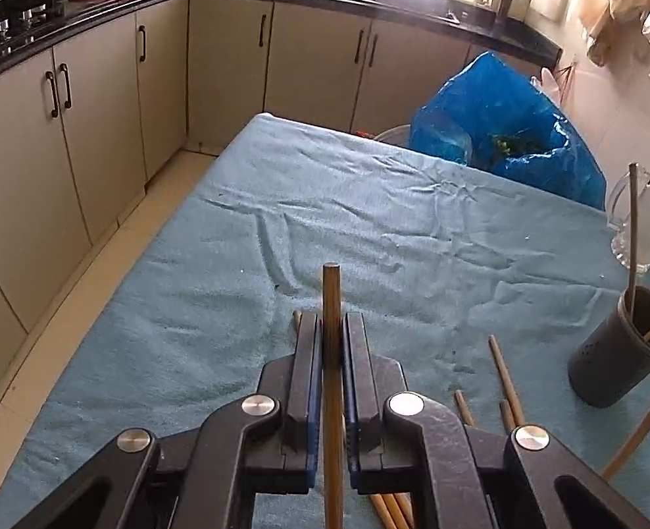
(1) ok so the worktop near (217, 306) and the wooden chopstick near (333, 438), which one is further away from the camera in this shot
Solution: The farther one is the worktop.
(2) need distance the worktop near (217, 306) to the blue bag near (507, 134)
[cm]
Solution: My estimate is 76.0 cm.
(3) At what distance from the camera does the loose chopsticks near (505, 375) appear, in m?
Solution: Maybe 0.335 m.
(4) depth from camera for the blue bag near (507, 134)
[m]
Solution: I'd estimate 0.812 m.
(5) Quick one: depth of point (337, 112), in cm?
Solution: Somewhere near 152.0 cm.
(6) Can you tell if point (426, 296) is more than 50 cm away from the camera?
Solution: No
